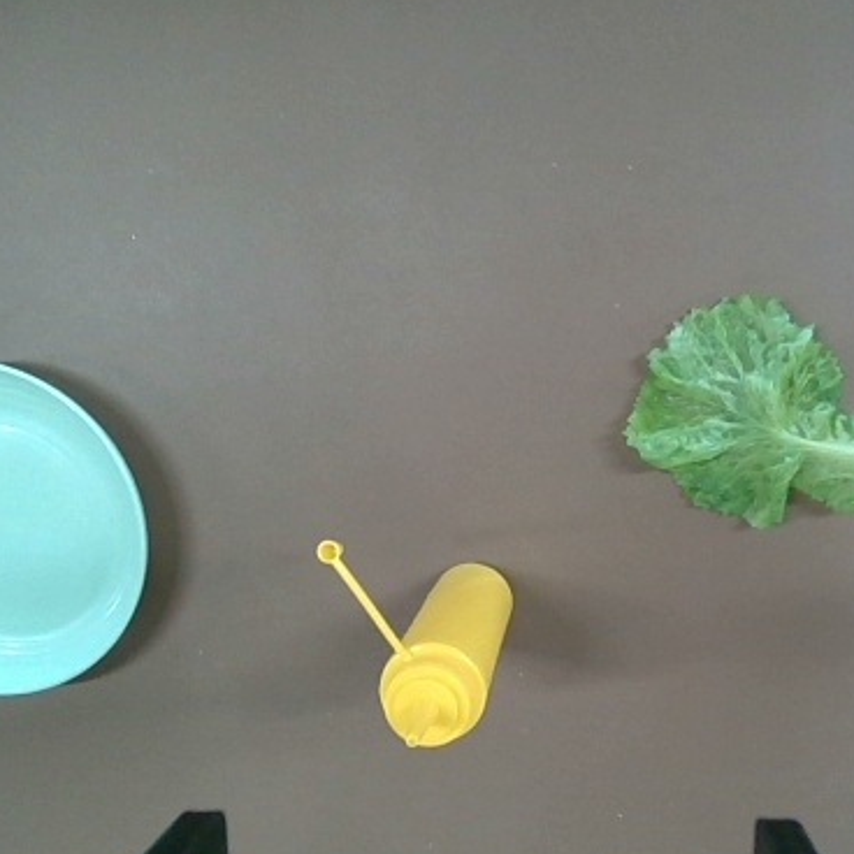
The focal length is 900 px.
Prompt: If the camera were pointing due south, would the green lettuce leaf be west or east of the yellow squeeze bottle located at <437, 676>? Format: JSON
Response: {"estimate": "west"}

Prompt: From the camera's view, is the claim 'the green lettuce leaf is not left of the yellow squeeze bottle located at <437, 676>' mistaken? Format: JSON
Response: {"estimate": "no"}

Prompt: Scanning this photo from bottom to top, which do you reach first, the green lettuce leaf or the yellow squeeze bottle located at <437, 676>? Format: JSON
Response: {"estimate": "the yellow squeeze bottle"}

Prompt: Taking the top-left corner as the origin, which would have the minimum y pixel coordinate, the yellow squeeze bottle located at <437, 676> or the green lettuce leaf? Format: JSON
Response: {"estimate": "the green lettuce leaf"}

